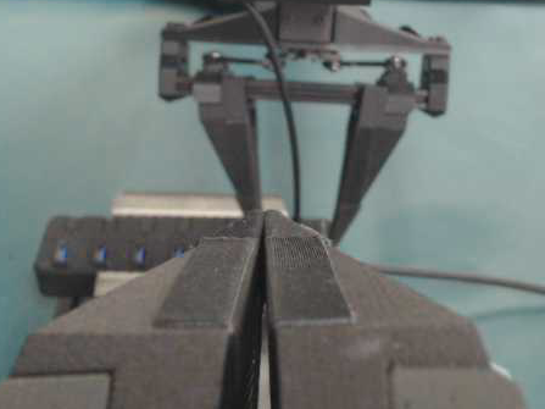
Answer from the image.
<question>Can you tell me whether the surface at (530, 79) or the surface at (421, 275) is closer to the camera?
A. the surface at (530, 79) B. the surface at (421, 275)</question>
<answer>B.</answer>
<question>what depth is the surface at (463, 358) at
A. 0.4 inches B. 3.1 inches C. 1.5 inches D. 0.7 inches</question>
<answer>B.</answer>
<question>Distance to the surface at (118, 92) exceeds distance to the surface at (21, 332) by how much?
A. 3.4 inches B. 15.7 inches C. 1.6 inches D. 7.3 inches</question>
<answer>D.</answer>
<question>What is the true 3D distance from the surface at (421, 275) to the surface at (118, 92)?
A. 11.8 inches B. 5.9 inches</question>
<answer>A.</answer>
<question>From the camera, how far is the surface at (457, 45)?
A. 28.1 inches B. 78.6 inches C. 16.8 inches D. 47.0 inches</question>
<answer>A.</answer>
